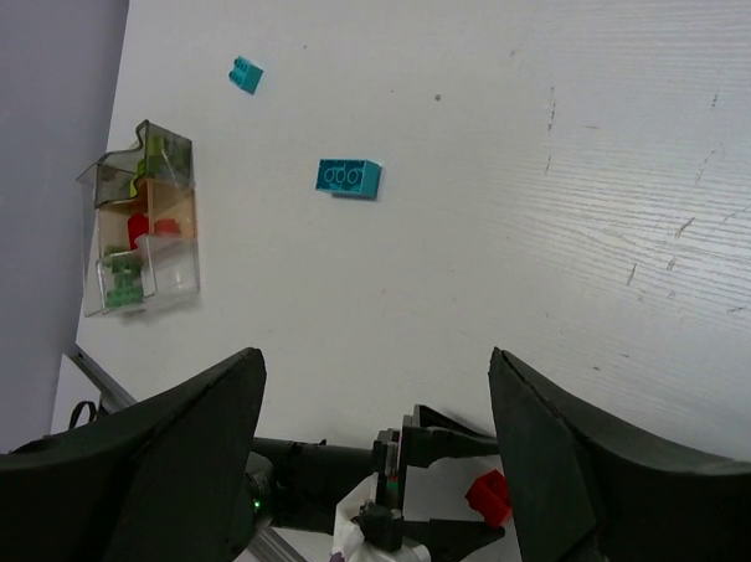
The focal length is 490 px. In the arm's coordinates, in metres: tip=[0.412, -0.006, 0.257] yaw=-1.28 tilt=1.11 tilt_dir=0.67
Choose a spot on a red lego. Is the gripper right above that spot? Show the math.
Red lego: at (489, 499)
Spot straight below the gripper: (596, 356)
Offset right in the image ~ -0.071 m
Offset up in the image ~ -0.105 m
Image right, in the arm's axes = (cos(yaw), sin(yaw)) = (cos(-1.28), sin(-1.28)) = (0.287, -0.958)
Image up, in the arm's axes = (-sin(yaw), cos(yaw)) = (0.958, 0.287)
Move = offset right * image right + offset up * image up = -0.071 * (0.287, -0.958) + (-0.105) * (0.958, 0.287) = (-0.121, 0.038) m
New position = tip + move = (0.412, -0.006) + (-0.121, 0.038) = (0.291, 0.032) m
Distance to move = sqrt((-0.121)**2 + 0.038**2) = 0.127 m
Lined up (within 0.02 m)? 0.127 >= 0.02, so no
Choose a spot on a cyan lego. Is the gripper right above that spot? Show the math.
Cyan lego: at (340, 176)
Spot straight below the gripper: (596, 356)
Offset right in the image ~ -0.229 m
Offset up in the image ~ 0.173 m
Image right, in the arm's axes = (cos(yaw), sin(yaw)) = (cos(-1.28), sin(-1.28)) = (0.287, -0.958)
Image up, in the arm's axes = (-sin(yaw), cos(yaw)) = (0.958, 0.287)
Move = offset right * image right + offset up * image up = -0.229 * (0.287, -0.958) + 0.173 * (0.958, 0.287) = (0.100, 0.269) m
New position = tip + move = (0.412, -0.006) + (0.100, 0.269) = (0.512, 0.263) m
Distance to move = sqrt(0.100**2 + 0.269**2) = 0.287 m
Lined up (within 0.02 m)? 0.287 >= 0.02, so no
